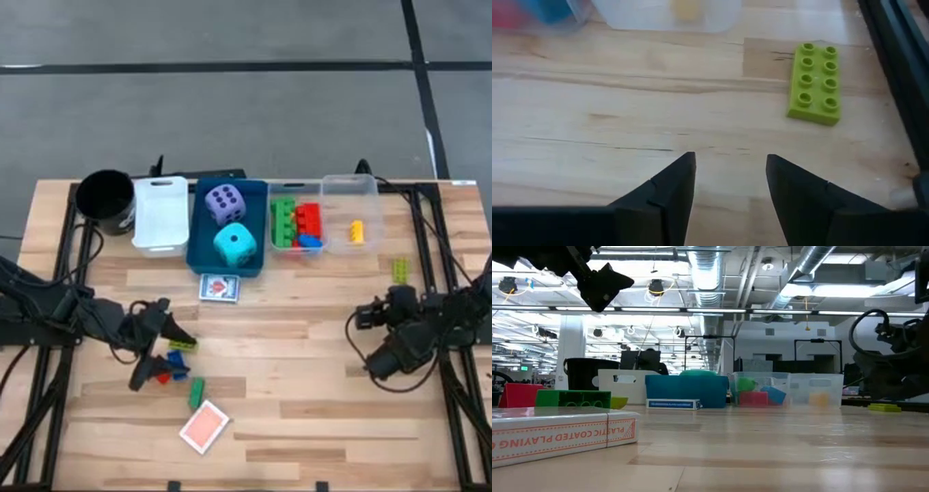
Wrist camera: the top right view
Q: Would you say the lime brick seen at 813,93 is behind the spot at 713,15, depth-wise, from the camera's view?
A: No.
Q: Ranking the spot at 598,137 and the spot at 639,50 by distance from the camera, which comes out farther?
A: The spot at 639,50.
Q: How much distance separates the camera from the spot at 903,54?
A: Approx. 14.8 cm.
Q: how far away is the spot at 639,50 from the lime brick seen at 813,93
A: Approx. 13.6 cm.
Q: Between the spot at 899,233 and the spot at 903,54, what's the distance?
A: Approx. 15.7 cm.
